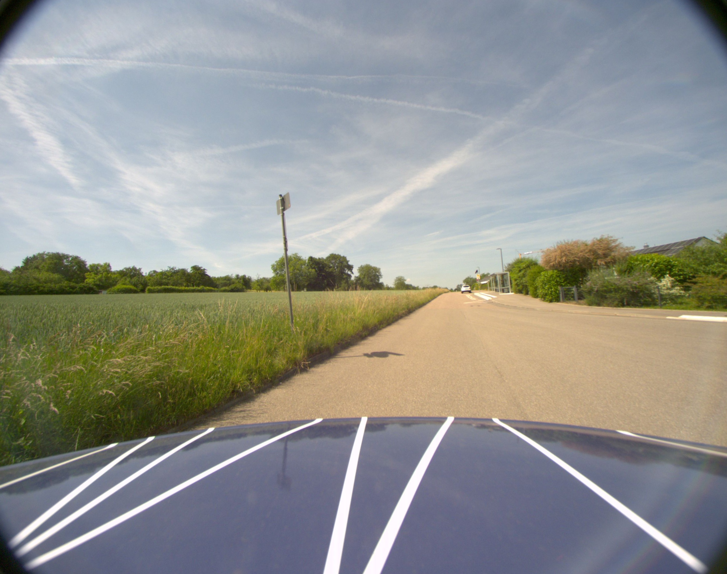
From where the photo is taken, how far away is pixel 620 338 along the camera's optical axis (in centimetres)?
771

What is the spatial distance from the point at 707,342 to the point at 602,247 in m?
12.6

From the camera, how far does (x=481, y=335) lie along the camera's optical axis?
875 cm

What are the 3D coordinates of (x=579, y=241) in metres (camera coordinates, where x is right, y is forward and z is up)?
(15.07, 17.93, 3.40)

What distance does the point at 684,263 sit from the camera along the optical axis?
14.6 m

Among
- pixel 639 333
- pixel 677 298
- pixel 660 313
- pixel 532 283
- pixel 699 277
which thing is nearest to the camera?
pixel 639 333

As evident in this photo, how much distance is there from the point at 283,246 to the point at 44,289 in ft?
219

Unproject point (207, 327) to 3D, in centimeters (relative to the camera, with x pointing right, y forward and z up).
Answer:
(-314, 509, -76)

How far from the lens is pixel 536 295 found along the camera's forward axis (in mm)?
21783

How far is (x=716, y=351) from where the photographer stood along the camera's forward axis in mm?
6087

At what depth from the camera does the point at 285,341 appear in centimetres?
528

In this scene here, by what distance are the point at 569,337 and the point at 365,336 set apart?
6.51m

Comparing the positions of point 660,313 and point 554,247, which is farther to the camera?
point 554,247

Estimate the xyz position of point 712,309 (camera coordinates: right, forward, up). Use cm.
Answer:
(1625, 1194, -92)

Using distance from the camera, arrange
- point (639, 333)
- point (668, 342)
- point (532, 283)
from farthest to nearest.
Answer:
point (532, 283)
point (639, 333)
point (668, 342)

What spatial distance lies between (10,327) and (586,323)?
56.4 feet

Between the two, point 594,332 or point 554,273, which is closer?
point 594,332

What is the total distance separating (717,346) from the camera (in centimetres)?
650

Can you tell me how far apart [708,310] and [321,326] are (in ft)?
59.3

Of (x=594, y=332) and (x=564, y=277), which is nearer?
(x=594, y=332)

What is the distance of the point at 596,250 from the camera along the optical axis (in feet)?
55.0

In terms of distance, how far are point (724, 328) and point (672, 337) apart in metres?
3.84

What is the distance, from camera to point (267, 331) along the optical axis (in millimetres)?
5458
